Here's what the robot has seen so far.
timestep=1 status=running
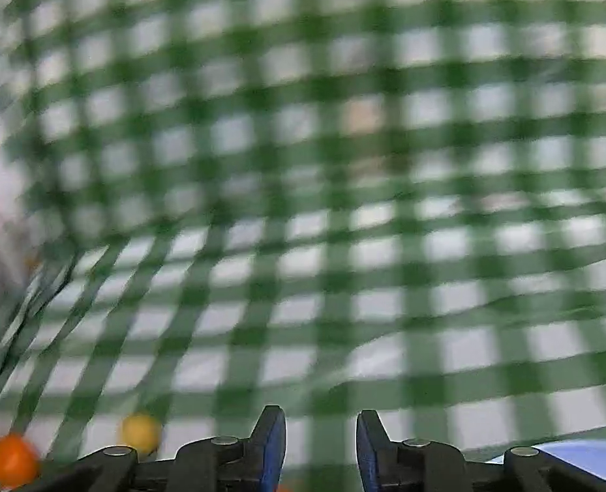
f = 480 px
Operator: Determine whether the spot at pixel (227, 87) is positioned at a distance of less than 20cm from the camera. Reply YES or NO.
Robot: NO
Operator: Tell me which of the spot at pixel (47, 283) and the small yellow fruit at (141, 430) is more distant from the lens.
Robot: the spot at pixel (47, 283)
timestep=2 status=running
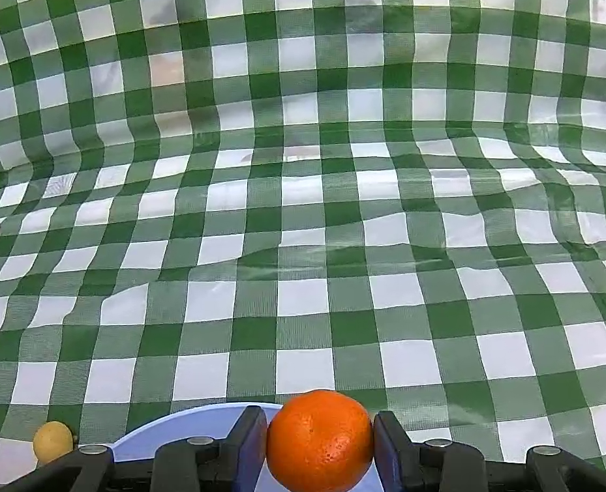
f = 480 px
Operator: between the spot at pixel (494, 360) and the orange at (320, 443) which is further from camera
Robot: the spot at pixel (494, 360)
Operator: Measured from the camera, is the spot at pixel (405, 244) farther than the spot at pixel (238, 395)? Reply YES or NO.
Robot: YES
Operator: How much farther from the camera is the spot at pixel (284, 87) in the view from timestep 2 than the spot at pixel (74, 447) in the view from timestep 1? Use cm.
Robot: 15.0cm
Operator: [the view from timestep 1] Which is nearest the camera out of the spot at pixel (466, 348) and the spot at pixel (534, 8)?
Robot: the spot at pixel (466, 348)
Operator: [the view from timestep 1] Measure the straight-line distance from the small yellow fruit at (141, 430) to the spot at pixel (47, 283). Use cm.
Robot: about 24.8cm
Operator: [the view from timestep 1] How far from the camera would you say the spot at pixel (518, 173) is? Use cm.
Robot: about 44.0cm
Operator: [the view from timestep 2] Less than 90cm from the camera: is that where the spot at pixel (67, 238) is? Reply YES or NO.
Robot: YES
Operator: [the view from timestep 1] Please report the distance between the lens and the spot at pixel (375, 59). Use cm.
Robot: about 41.4cm
